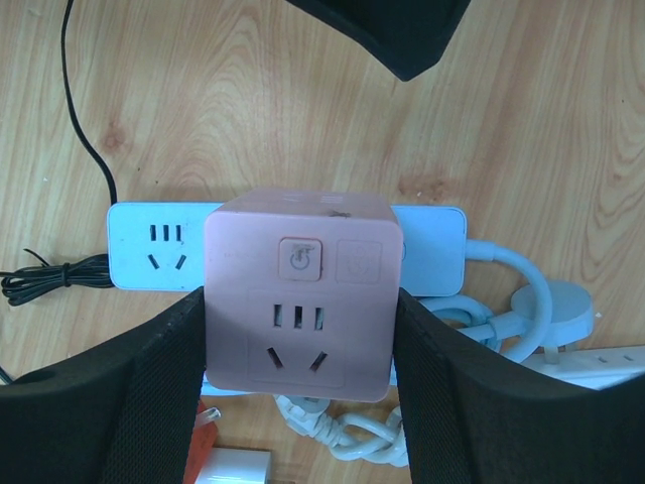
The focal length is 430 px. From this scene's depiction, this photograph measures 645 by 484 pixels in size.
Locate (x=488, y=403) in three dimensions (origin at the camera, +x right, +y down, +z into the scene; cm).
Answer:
(2.4, 2.3, 6.3)

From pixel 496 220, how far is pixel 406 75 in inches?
5.27

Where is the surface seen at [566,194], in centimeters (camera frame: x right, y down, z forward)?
(12.9, -2.5, 22.8)

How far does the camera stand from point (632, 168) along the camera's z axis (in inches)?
8.88

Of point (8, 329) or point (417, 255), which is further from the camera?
point (8, 329)

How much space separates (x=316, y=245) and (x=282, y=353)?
0.114 ft

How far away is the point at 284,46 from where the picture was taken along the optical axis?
0.727 ft

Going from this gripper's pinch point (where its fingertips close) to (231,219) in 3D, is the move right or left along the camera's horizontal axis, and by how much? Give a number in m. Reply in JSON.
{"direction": "left", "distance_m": 0.019}

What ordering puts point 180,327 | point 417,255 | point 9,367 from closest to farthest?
1. point 180,327
2. point 417,255
3. point 9,367

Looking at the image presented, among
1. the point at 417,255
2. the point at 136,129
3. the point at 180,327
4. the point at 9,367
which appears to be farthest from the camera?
the point at 9,367

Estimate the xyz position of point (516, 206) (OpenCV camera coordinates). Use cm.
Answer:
(10.3, -1.9, 23.0)

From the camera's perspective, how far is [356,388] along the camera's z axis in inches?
5.20

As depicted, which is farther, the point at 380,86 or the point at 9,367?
the point at 9,367

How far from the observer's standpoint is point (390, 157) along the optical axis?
22.8cm

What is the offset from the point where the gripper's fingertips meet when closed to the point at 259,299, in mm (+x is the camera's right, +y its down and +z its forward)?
(-11, -1, -20)

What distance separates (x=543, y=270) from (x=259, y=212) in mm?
176

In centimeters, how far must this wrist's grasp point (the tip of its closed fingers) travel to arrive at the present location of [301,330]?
2.1

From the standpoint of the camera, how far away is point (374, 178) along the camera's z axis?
0.230 metres

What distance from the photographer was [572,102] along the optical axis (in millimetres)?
222

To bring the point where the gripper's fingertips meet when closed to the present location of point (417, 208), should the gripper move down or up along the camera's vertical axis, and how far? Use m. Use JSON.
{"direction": "up", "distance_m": 0.035}

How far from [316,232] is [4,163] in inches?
8.18

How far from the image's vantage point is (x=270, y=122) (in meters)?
0.227

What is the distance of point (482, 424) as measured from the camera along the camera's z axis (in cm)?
6.5

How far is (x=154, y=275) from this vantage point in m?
0.212

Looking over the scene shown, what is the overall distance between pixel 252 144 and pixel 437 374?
0.172 metres

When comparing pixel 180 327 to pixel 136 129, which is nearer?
pixel 180 327

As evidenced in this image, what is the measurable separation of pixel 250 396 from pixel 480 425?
0.203 meters
